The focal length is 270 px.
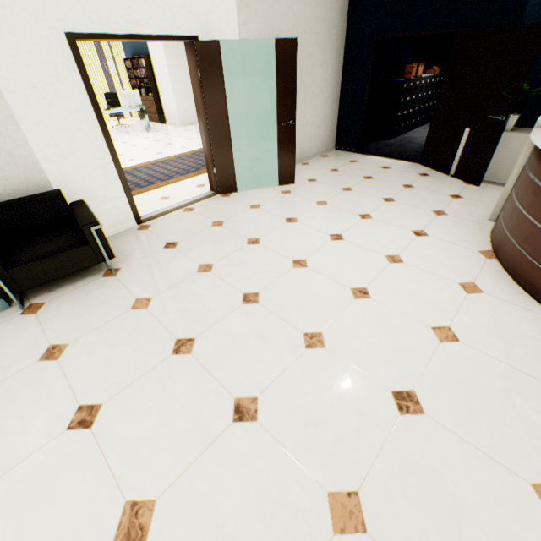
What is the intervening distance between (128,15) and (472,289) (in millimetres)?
4609

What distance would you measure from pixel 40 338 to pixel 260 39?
4.95 meters

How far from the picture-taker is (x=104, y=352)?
2191 mm

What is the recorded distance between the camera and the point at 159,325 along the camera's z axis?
239 cm

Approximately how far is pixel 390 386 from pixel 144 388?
173 centimetres

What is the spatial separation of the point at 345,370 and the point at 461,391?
760 mm

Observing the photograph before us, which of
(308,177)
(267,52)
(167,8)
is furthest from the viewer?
(308,177)

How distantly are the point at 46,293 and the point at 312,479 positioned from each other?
301 cm

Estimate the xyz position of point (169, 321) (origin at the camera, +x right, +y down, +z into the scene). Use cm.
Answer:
(-91, 46, 243)

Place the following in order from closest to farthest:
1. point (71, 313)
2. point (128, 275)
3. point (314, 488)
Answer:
point (314, 488)
point (71, 313)
point (128, 275)

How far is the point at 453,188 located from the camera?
457cm

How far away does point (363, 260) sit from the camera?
9.96 ft

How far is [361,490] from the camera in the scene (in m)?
1.42

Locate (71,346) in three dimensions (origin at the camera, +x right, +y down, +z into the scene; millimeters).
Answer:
(-1657, 630, 2252)

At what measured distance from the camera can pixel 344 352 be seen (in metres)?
2.10

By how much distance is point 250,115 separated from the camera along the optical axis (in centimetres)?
463

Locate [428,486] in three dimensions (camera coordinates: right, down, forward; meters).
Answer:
(0.83, 1.14, 1.42)

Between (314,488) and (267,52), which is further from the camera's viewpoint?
(267,52)

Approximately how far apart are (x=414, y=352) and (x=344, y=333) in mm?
530

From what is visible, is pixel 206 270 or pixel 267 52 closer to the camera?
pixel 206 270

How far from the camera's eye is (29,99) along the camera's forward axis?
105 inches

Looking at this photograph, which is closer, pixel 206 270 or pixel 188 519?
pixel 188 519

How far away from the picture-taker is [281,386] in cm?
190
